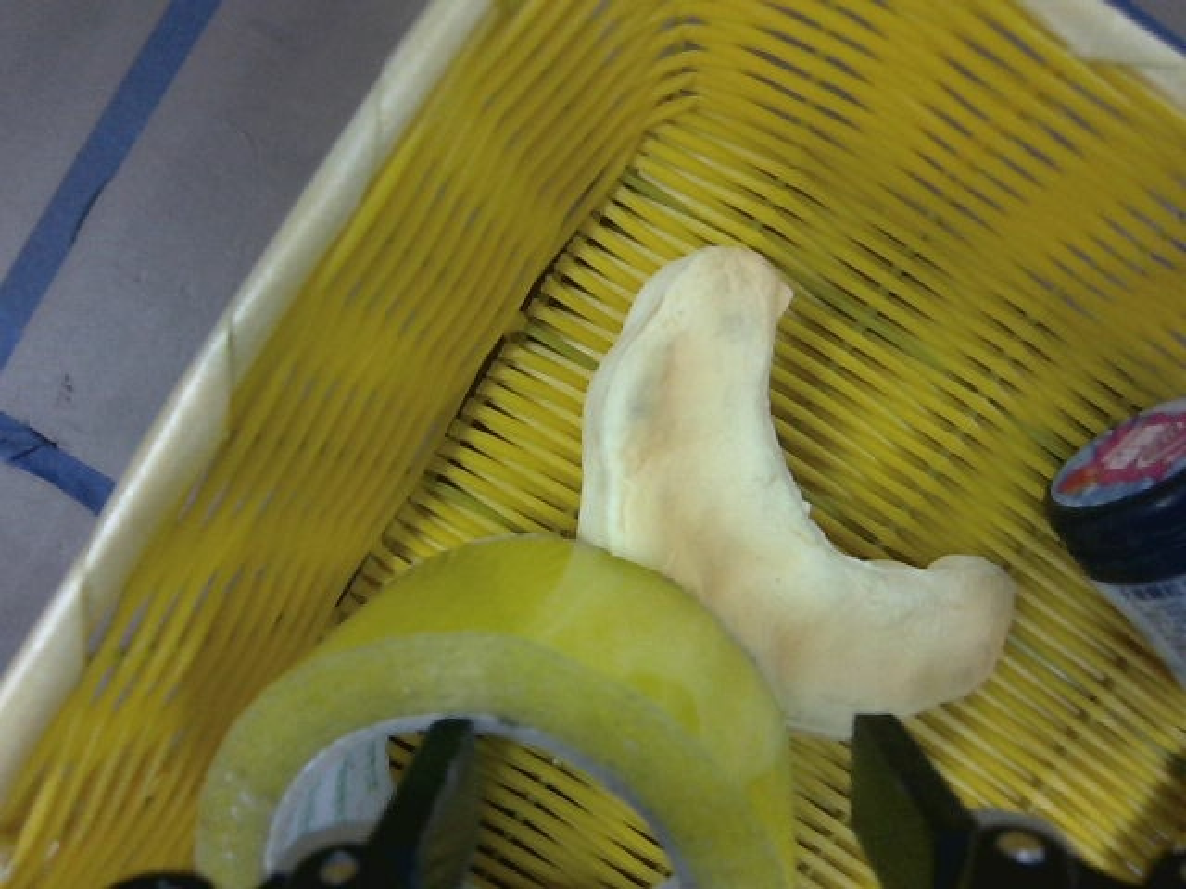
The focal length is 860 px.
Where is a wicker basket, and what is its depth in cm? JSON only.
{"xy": [960, 189], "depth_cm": 19.4}
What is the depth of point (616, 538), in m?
0.176
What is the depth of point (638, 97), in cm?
19.7
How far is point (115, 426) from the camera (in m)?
0.212
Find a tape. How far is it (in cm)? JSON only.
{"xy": [579, 656], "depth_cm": 14.2}
